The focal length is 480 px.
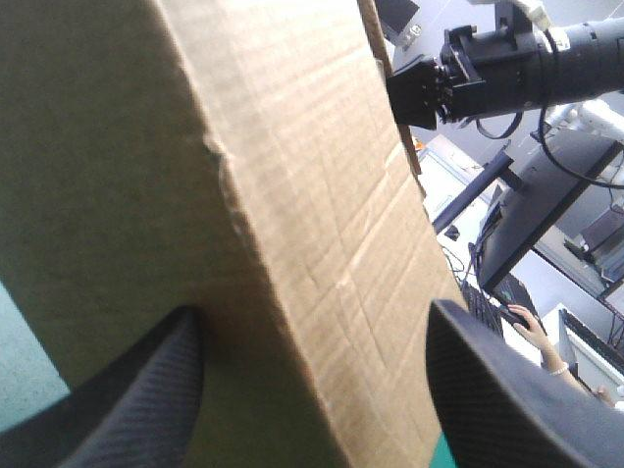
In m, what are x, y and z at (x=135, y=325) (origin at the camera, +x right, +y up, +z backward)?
(-0.046, -0.024, -0.129)

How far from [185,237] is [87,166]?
0.029 metres

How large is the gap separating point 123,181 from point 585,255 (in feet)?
9.957

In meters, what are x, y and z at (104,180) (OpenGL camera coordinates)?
(-0.048, 0.013, -0.112)

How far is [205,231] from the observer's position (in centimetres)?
10.7

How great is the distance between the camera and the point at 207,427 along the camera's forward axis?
13.6 cm

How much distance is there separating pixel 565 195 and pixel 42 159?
96.9 cm

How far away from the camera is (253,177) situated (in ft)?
0.353

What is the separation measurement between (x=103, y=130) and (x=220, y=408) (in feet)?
0.250

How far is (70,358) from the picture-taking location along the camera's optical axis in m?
0.147

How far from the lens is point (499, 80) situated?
409mm

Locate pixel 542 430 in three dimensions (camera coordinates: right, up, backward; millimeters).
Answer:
(31, -26, -68)

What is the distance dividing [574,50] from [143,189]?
41.3cm

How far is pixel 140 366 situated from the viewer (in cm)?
8.8

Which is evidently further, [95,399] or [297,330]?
[297,330]

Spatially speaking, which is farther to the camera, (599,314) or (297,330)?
(599,314)

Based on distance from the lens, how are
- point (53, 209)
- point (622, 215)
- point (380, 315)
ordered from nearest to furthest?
point (53, 209), point (380, 315), point (622, 215)

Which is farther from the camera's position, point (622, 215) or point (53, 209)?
point (622, 215)

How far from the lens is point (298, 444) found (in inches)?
4.94

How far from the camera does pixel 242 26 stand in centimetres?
11.2

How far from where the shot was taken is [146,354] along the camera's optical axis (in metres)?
0.092

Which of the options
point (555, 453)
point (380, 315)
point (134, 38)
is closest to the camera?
point (555, 453)
